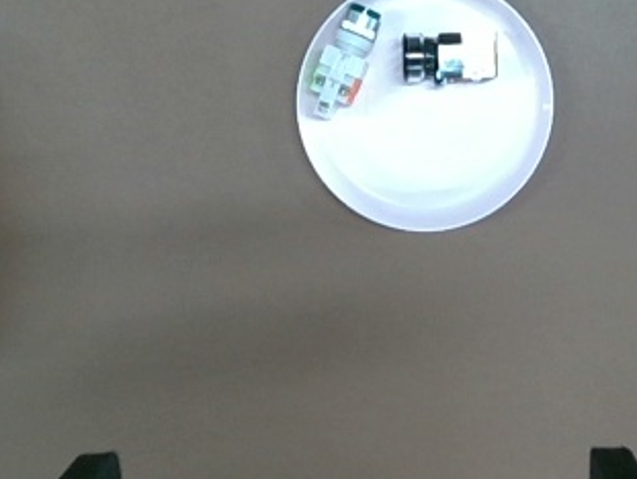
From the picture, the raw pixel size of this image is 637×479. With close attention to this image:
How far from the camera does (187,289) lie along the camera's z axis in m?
0.624

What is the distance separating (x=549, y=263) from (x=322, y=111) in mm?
202

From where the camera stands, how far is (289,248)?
23.89 inches

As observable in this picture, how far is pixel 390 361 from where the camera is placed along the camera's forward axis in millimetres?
611

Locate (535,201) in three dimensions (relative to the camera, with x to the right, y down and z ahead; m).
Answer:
(0.161, -0.028, 0.574)

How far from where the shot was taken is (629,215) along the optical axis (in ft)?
1.856

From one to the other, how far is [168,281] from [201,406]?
101 millimetres

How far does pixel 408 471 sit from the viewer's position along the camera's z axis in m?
0.624

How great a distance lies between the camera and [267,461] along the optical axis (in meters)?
0.639

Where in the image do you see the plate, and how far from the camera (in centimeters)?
[425, 185], 58.3 centimeters

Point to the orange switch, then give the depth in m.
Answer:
(443, 60), 0.559 m

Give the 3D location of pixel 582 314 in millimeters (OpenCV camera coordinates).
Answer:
(198, 56, 584)

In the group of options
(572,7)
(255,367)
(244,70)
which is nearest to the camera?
(572,7)

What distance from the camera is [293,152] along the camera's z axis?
0.594 m

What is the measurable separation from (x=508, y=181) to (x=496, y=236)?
0.044m

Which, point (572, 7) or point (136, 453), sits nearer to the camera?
point (572, 7)

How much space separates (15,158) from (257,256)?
0.198 m

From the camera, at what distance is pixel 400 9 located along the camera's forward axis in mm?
559

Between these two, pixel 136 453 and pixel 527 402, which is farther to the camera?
pixel 136 453
